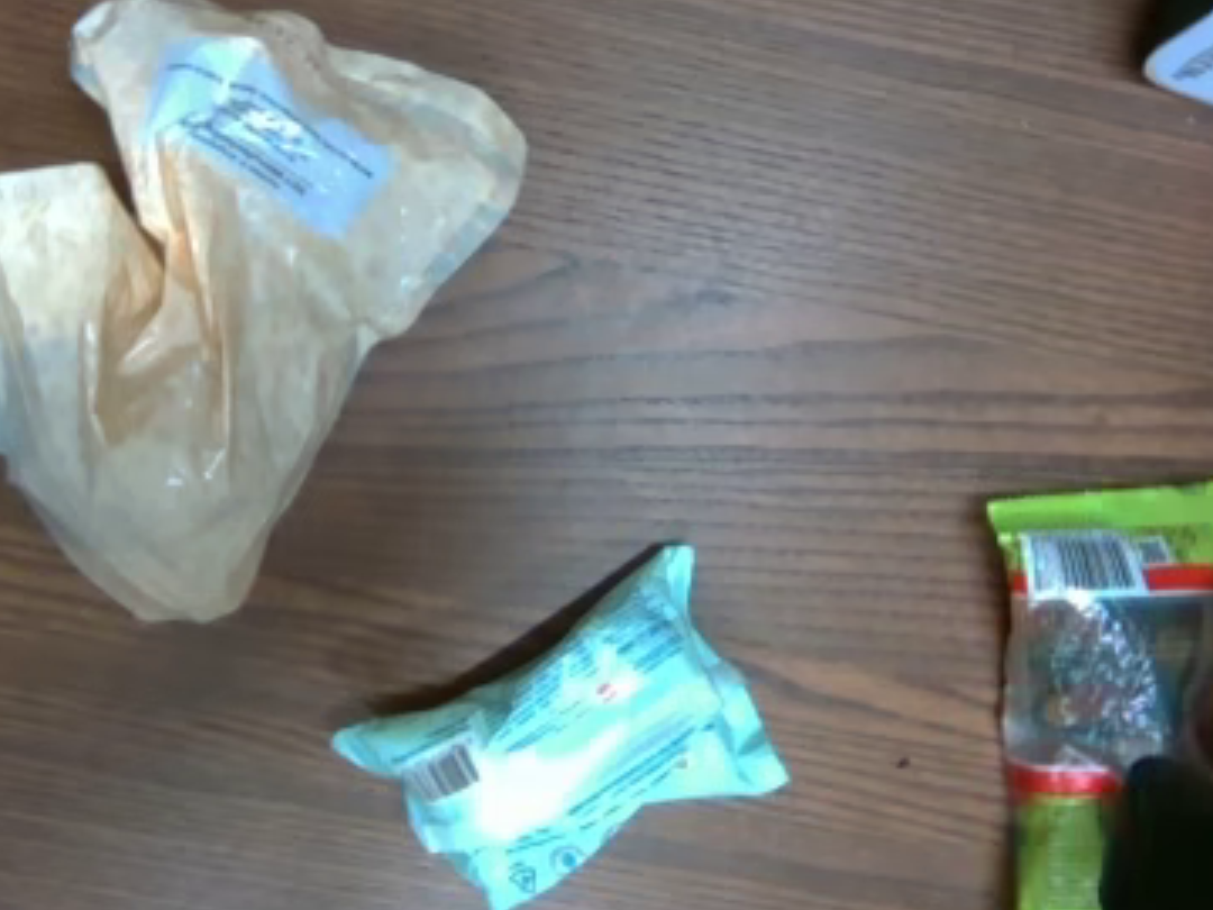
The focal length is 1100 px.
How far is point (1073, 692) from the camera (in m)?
0.37
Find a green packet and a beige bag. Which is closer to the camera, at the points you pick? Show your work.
Green packet: pixel (1194, 591), depth ≈ 36.5 cm
Beige bag: pixel (146, 348), depth ≈ 30.6 cm
Compare the depths: 30.6 < 36.5
Answer: beige bag
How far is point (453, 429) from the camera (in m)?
0.37
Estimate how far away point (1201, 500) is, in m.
0.38
